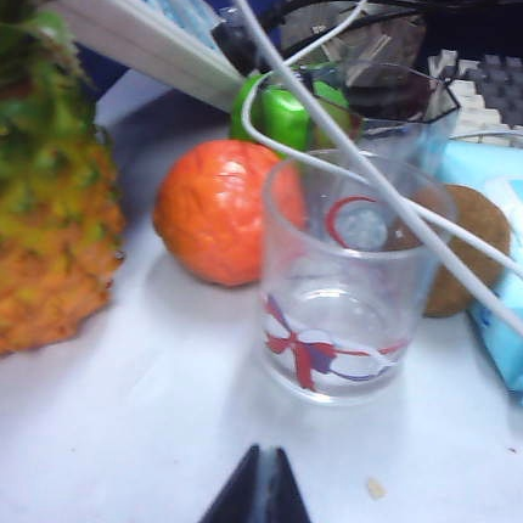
Relative to the gripper, is the pineapple near x=6, y=183 on the left?
a) Yes b) No
a) Yes
what depth is the pineapple near x=6, y=183 at
a) 4.4 centimetres b) 9.4 centimetres c) 19.9 centimetres
c) 19.9 centimetres
